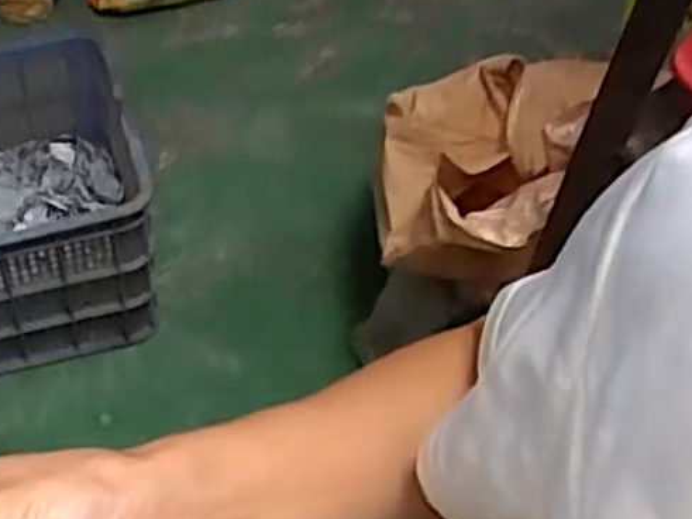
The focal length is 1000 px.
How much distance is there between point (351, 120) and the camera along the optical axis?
1.669 metres

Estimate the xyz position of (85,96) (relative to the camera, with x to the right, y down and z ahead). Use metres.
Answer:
(-0.379, -0.238, 1.414)

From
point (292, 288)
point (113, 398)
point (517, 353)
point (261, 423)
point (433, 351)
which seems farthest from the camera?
point (292, 288)

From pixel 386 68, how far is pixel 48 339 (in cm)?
80.1

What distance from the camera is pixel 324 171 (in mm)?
1596

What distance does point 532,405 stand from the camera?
12.14 inches

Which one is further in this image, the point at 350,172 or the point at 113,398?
the point at 350,172

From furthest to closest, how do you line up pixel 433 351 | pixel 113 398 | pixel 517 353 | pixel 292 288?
pixel 292 288 > pixel 113 398 > pixel 433 351 > pixel 517 353

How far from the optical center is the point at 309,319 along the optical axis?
147.2 cm

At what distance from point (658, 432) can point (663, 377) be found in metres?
0.013

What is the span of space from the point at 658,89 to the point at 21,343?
0.859 metres

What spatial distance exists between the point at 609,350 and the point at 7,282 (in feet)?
3.408

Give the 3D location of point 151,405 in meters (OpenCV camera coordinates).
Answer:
(-0.271, 0.204, 1.381)

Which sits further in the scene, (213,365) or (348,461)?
(213,365)

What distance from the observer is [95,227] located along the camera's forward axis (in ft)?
3.804

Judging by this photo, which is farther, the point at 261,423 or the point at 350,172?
the point at 350,172

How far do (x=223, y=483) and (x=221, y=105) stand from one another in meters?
1.300

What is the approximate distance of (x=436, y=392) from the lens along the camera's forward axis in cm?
44.7

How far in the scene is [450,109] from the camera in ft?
3.661

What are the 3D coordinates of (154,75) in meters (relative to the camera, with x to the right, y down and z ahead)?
(-0.309, -0.298, 1.579)

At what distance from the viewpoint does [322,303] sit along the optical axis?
1.492 metres

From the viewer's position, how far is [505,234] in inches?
40.68

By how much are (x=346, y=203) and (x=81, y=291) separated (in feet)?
1.608
